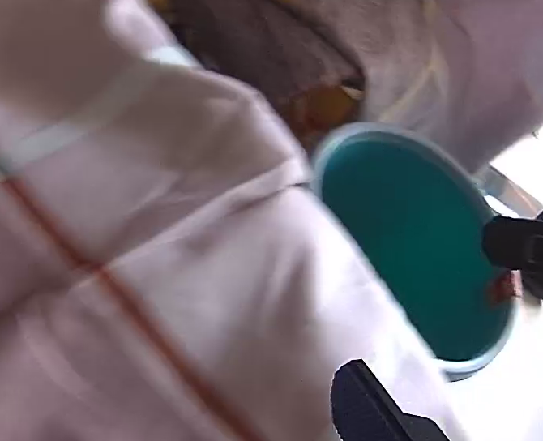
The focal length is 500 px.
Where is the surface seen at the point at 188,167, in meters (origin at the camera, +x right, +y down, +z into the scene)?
(-0.040, -0.026, 0.237)

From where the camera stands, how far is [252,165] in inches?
9.46

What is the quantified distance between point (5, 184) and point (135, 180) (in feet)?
0.202

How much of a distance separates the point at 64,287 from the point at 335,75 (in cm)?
34.4

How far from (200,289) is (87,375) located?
5.8 centimetres

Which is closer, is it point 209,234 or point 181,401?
point 181,401

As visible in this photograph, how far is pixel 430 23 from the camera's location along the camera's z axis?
1.837 feet

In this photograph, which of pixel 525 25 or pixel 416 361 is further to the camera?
pixel 525 25

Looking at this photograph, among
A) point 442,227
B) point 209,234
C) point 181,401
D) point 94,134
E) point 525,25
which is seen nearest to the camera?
point 181,401

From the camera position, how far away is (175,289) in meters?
0.197

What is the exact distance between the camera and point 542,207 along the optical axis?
1.329 m

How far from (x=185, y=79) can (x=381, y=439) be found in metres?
0.204

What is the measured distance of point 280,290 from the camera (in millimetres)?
217

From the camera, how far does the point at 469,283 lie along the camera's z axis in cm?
47.4

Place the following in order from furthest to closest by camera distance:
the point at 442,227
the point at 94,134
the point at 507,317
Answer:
the point at 442,227, the point at 507,317, the point at 94,134

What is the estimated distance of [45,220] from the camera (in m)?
0.201

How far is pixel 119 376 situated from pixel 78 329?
0.97 inches

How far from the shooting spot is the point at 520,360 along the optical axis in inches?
37.64

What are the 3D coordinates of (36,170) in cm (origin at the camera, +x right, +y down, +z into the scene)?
(-10.8, -2.4, 21.2)

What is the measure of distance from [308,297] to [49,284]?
0.365ft

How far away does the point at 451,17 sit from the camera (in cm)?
60.0

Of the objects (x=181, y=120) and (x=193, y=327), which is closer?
(x=193, y=327)

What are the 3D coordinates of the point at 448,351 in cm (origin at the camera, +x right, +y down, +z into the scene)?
(17.8, 12.2, 45.3)
